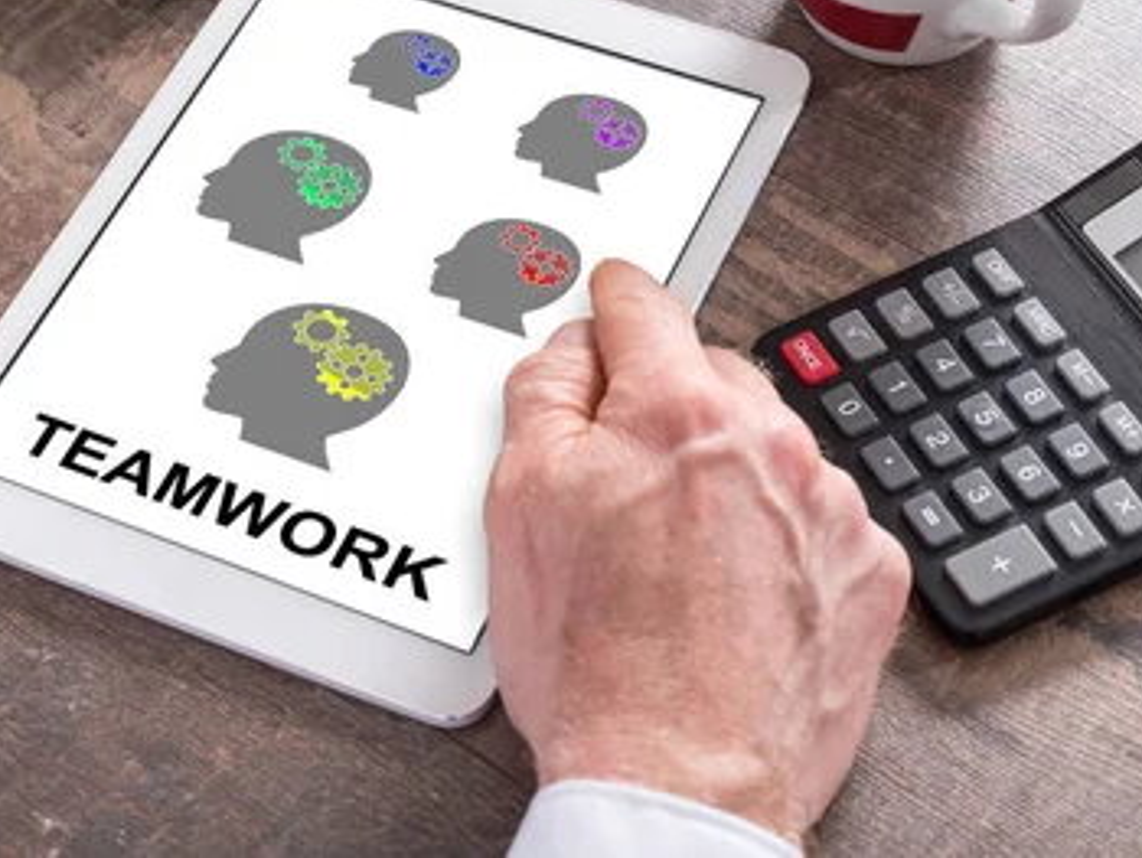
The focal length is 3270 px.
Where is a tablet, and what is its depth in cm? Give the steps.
Location: (337, 298)
Edges: (57, 579), (631, 11)
Apparent size = sqrt((631 - 57)**2 + (579 - 11)**2) = 808 px
Actual size ~ 23.2 cm
Distance = focal length * actual size / apparent size = 3270 * 23.2 / 808 = 93.9 cm
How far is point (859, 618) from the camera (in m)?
0.847
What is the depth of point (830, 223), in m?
0.944
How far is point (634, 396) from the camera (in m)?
0.874
